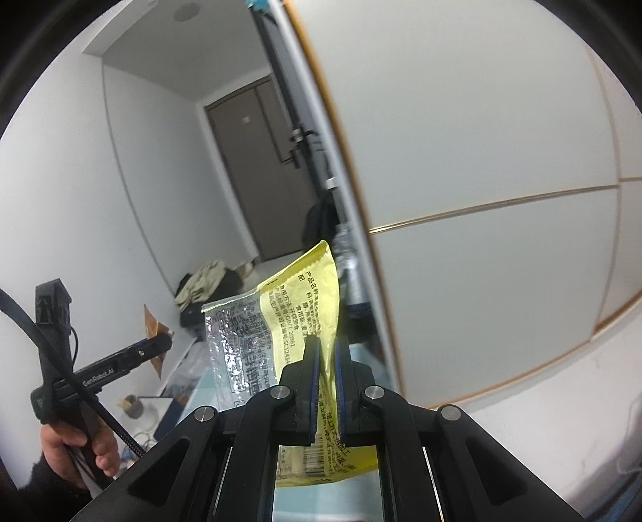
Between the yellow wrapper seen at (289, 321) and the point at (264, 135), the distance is 2687 mm.
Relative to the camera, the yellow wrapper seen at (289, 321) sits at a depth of 129 mm.
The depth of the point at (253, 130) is 2218 mm.
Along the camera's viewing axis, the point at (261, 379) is 131 mm out.
